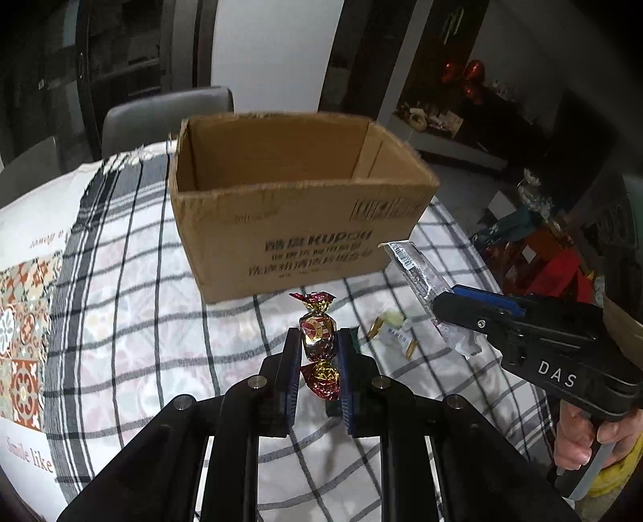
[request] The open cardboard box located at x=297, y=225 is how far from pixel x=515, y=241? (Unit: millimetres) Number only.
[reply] 566
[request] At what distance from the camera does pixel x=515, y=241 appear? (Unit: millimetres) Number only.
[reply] 460
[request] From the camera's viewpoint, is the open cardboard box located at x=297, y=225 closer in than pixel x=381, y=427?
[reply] nope
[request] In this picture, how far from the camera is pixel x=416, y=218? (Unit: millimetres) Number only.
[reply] 236
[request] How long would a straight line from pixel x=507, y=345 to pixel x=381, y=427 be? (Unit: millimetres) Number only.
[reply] 70
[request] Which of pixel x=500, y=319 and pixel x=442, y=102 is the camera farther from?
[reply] pixel x=442, y=102
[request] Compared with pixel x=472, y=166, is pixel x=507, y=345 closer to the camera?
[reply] yep
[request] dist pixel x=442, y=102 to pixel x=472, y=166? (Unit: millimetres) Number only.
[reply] 959
